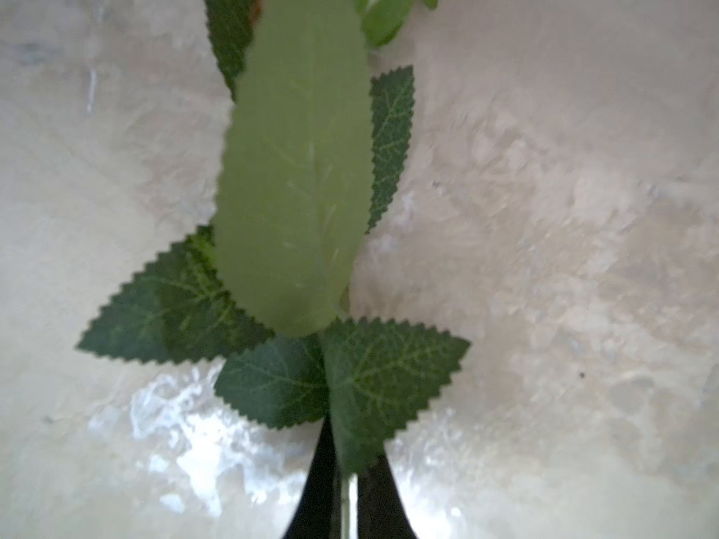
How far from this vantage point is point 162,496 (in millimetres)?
97

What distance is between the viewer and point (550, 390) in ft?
0.333

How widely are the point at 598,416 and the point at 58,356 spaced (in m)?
0.174

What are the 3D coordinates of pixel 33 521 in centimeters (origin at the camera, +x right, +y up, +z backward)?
(-10.2, -7.4, -9.5)

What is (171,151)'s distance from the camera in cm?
9.1

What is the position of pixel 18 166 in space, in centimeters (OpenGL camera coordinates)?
(-10.2, 2.9, -8.9)

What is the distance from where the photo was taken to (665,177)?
9.9cm

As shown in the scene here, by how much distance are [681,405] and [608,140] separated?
0.087m

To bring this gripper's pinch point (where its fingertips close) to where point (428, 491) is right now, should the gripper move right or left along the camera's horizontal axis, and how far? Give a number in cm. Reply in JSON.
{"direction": "right", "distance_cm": 2.3}

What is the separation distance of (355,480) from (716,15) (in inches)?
6.72

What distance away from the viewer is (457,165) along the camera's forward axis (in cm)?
9.6

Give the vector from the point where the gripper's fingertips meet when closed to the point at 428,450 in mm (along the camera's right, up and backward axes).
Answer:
(23, -7, -4)

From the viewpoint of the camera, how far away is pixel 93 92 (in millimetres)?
89

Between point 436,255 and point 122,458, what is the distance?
0.116 m

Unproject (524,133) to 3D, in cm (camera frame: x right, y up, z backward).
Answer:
(5.3, 4.1, -9.6)

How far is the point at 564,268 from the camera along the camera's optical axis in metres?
0.100

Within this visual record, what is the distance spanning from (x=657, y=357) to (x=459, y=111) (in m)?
0.101

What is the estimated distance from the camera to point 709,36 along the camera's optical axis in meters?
0.097

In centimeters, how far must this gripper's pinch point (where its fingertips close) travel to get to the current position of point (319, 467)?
2.5

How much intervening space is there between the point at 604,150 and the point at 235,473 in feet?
0.503

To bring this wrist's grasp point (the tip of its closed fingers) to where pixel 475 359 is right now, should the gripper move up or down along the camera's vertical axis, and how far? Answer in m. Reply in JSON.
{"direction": "up", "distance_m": 0.021}

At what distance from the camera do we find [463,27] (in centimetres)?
9.3
